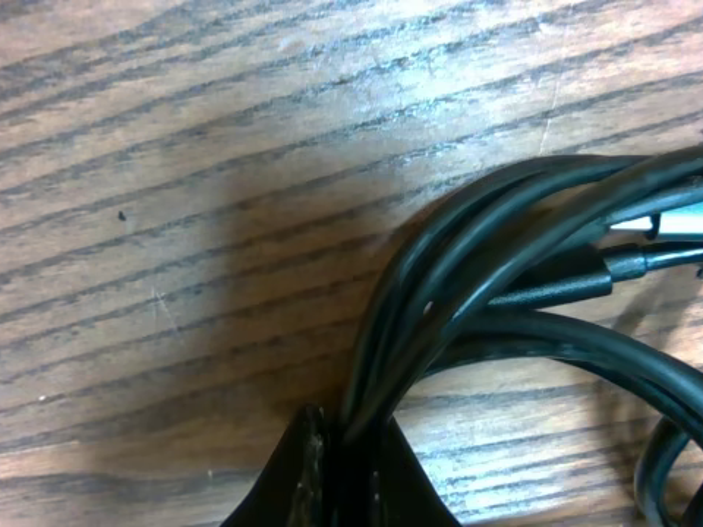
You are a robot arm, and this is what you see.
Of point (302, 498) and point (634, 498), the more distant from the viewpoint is point (634, 498).
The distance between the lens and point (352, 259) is 9.4 cm.
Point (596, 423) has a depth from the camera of 10.1 cm.
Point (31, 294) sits 9.3 cm from the camera.
